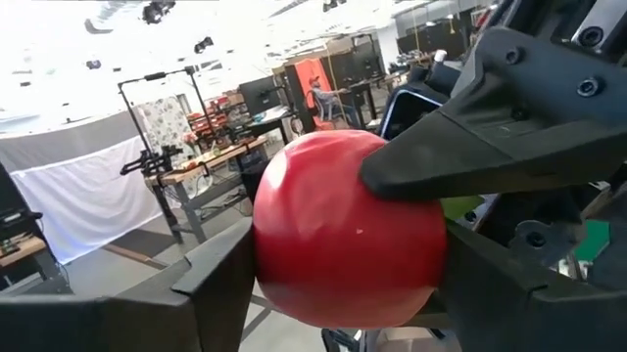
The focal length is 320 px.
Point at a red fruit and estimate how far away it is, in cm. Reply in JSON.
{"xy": [351, 247], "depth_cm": 8.1}
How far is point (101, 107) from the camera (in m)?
4.467
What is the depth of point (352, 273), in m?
0.082
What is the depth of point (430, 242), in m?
0.086
